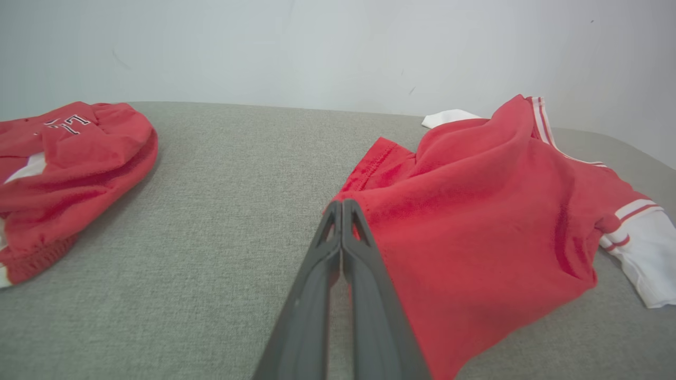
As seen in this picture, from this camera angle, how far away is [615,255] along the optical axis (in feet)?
0.69

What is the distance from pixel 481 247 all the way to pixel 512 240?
0.115 ft

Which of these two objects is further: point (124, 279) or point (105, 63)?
point (105, 63)

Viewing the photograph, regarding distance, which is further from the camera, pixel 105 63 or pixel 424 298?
pixel 105 63

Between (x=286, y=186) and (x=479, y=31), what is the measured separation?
0.56 metres

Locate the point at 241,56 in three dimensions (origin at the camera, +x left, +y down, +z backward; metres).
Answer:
(0.192, -0.285, -0.486)

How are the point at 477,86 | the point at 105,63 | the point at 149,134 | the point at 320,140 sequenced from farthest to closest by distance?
1. the point at 477,86
2. the point at 105,63
3. the point at 320,140
4. the point at 149,134

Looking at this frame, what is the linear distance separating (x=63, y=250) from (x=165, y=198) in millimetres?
71

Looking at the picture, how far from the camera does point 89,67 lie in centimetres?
45.4

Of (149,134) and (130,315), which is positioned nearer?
(130,315)

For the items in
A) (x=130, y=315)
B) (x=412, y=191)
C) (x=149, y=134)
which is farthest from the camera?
(x=149, y=134)

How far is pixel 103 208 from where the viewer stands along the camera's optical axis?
168 mm

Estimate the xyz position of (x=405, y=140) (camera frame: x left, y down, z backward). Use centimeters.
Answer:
(-8.5, -7.9, -32.7)

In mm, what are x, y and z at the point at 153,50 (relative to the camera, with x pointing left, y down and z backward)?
(348, -285, -457)

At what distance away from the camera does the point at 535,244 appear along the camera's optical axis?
0.687 feet

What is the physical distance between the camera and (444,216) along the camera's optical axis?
0.20m

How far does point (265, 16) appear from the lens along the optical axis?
0.45 meters

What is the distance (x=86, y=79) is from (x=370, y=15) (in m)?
0.57

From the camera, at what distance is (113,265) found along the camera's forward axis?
0.16m

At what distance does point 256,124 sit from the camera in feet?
1.05

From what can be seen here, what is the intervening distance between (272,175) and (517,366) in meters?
0.23

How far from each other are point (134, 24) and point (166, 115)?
0.27 meters

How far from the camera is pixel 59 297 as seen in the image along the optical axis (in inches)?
5.55
